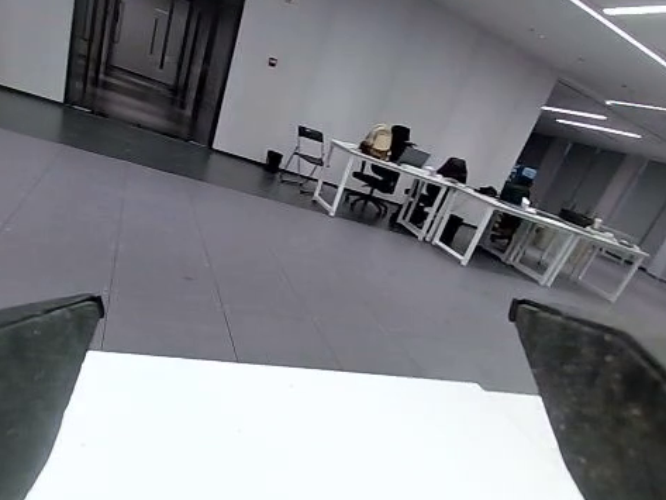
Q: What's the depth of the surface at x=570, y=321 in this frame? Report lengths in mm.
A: 79 mm
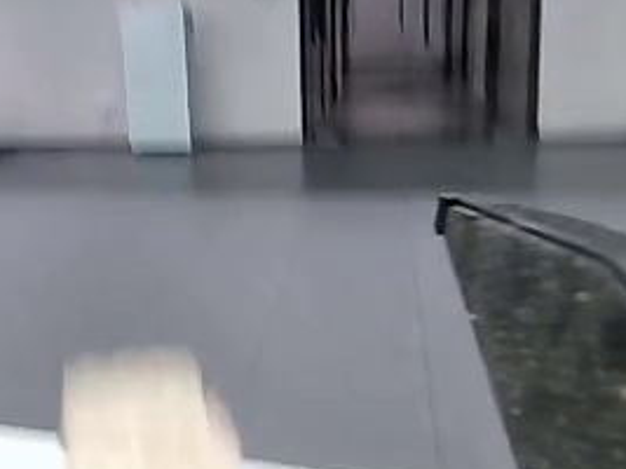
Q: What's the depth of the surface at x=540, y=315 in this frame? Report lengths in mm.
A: 84 mm
